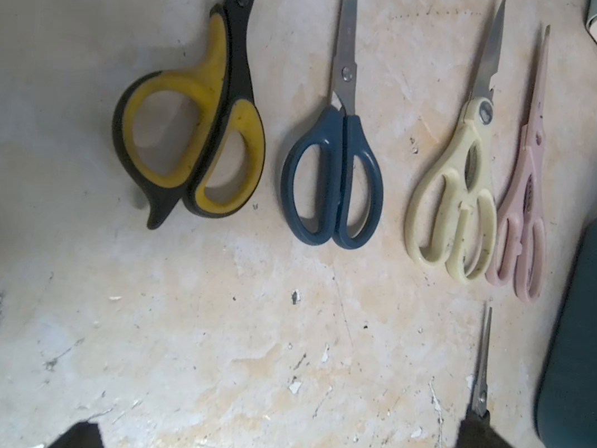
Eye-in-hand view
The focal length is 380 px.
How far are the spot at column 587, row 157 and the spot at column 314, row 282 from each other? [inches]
about 13.1in

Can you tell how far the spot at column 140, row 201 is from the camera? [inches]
about 6.3in

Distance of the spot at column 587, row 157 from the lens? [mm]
about 375mm

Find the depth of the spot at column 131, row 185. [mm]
about 159mm

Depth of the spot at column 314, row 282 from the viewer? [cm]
about 20.9cm

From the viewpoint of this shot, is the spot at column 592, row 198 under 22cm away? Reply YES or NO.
NO

